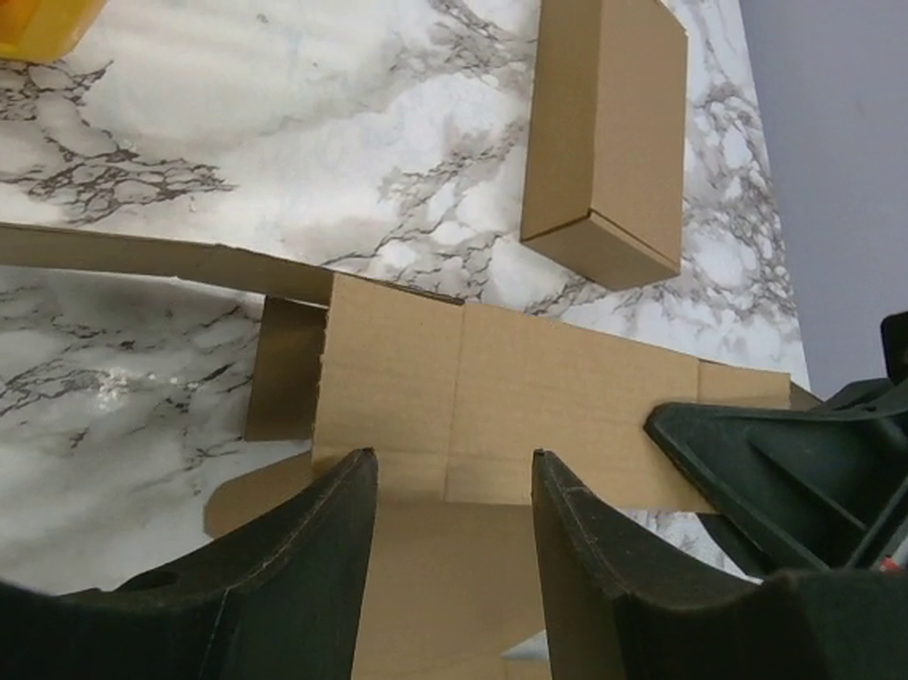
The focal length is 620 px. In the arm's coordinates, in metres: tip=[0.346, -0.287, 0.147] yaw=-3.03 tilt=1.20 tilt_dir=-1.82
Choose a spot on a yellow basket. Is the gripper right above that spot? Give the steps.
Yellow basket: at (22, 30)
Where the gripper would land: (400, 469)
Gap right in the image ~ -0.090 m
Gap up in the image ~ 0.131 m
Image right, in the arm's axes = (cos(yaw), sin(yaw)) = (cos(-3.03), sin(-3.03)) = (-0.994, -0.111)
Image up, in the arm's axes = (-sin(yaw), cos(yaw)) = (0.111, -0.994)
Move = gap right * image right + gap up * image up = -0.090 * (-0.994, -0.111) + 0.131 * (0.111, -0.994) = (0.104, -0.120) m
New position = tip + move = (0.346, -0.287) + (0.104, -0.120) = (0.450, -0.407) m
Distance to move = sqrt(0.104**2 + (-0.120)**2) = 0.159 m
Lined up (within 0.02 m)? 0.159 >= 0.02, so no
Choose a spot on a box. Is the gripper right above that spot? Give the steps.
Box: at (606, 151)
Where the gripper would land: (400, 469)
Gap right in the image ~ 0.163 m
Gap up in the image ~ 0.181 m
Image right, in the arm's axes = (cos(yaw), sin(yaw)) = (cos(-3.03), sin(-3.03)) = (-0.994, -0.111)
Image up, in the arm's axes = (-sin(yaw), cos(yaw)) = (0.111, -0.994)
Move = gap right * image right + gap up * image up = 0.163 * (-0.994, -0.111) + 0.181 * (0.111, -0.994) = (-0.142, -0.198) m
New position = tip + move = (0.346, -0.287) + (-0.142, -0.198) = (0.204, -0.485) m
Distance to move = sqrt((-0.142)**2 + (-0.198)**2) = 0.244 m
Lined up (within 0.02 m)? 0.244 >= 0.02, so no
